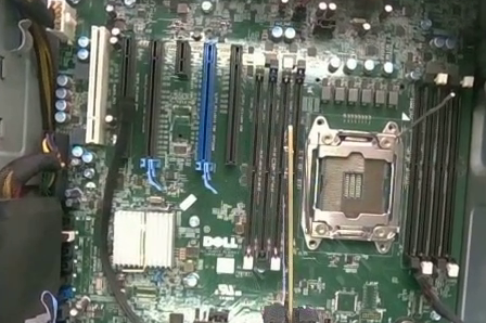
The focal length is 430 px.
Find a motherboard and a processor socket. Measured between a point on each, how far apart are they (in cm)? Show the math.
Motherboard: at (224, 70), depth ≈ 32.8 cm
Processor socket: at (354, 168), depth ≈ 33.1 cm
Gap in the image plane ≈ 12.5 cm
Depth gap = 33.1 - 32.8 = 0.3 cm
Straight-line distance = √(gap in the image plane² + depth gap²) = √(12.5² + 0.3²) = 12.5 cm
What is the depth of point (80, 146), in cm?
32.1
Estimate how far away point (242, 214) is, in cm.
33.2
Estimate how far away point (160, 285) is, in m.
0.33
